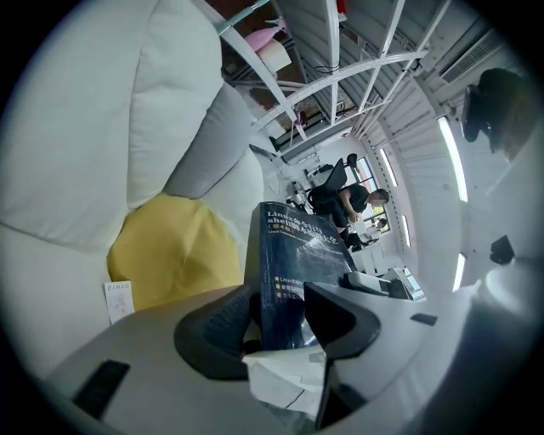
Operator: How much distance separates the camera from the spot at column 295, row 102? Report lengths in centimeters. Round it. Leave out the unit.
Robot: 69
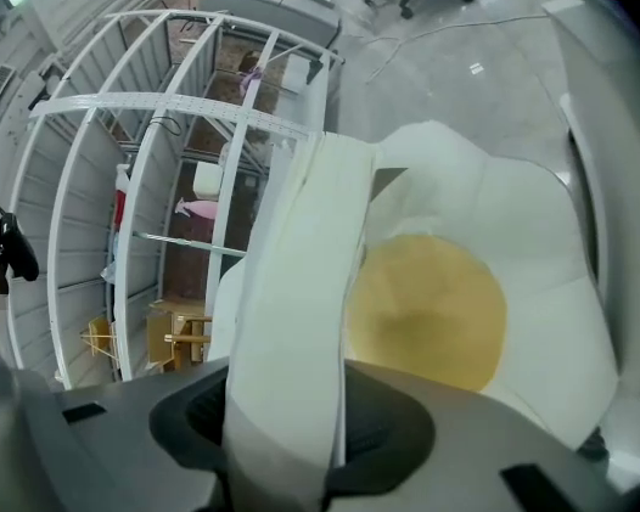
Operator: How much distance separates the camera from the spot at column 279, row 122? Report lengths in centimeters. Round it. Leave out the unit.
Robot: 77
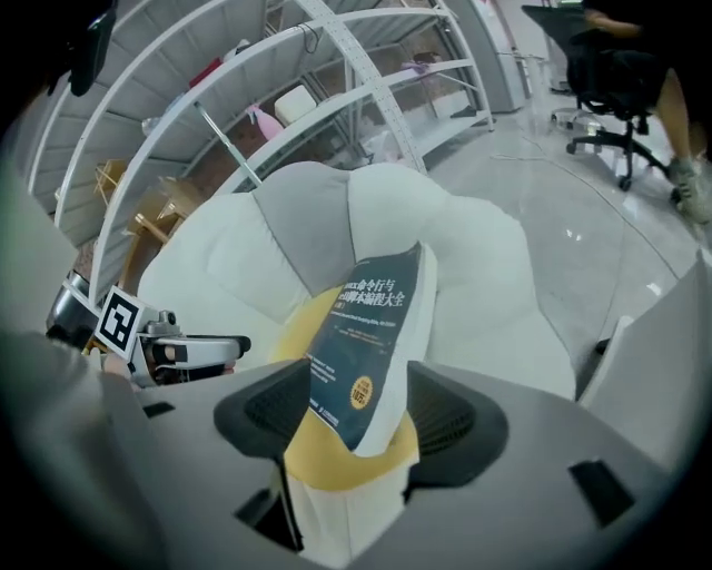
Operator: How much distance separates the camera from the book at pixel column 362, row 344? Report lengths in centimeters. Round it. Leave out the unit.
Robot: 21
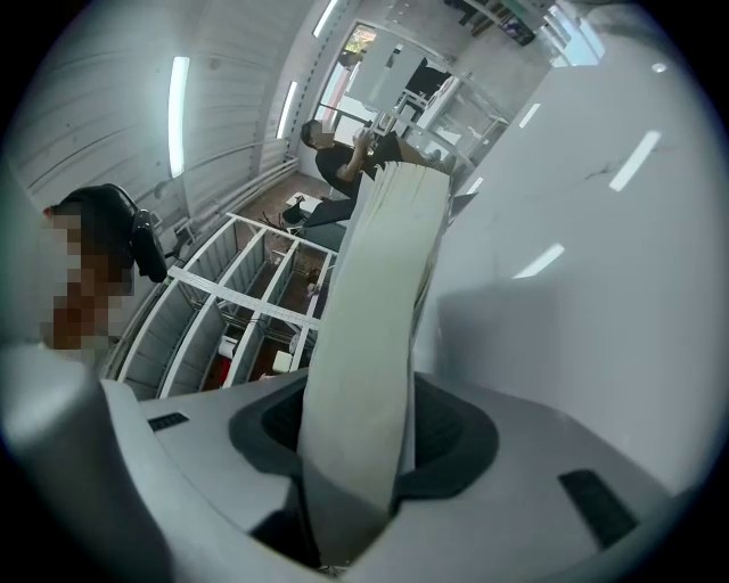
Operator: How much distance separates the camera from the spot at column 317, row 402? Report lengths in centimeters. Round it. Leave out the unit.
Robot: 7
